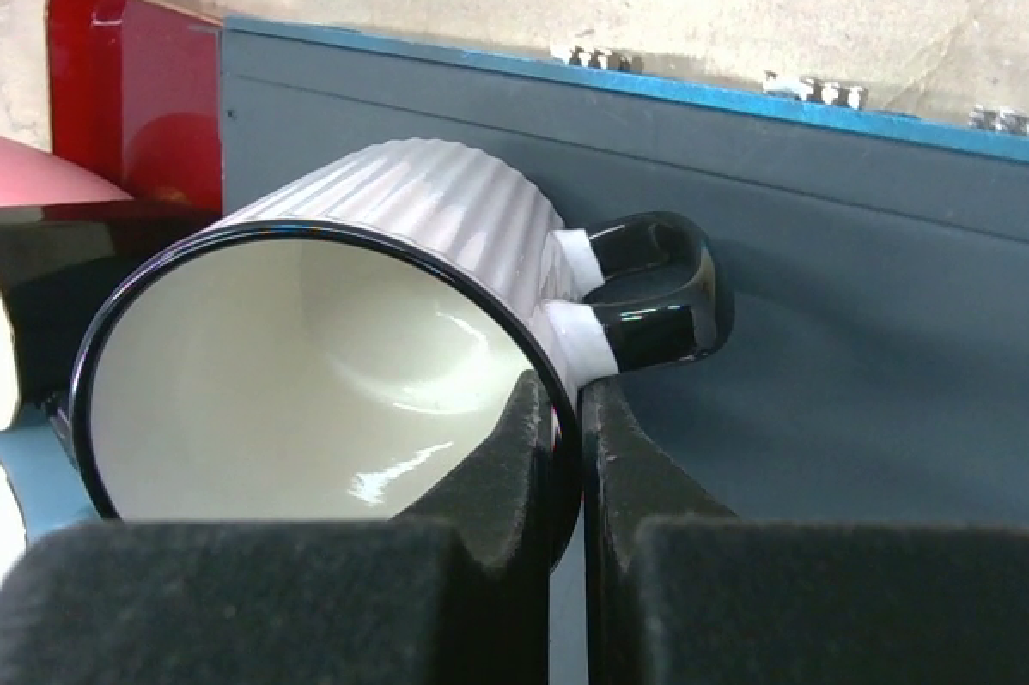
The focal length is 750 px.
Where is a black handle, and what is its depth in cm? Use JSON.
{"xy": [667, 327], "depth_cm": 13.4}
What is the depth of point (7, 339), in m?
0.254
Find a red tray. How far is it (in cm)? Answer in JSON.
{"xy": [131, 47], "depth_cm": 37.2}
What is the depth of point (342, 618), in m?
0.032
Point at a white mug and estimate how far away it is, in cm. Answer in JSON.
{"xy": [308, 352], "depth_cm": 17.2}
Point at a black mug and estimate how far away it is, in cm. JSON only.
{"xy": [14, 270], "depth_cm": 25.9}
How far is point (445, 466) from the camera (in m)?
0.175
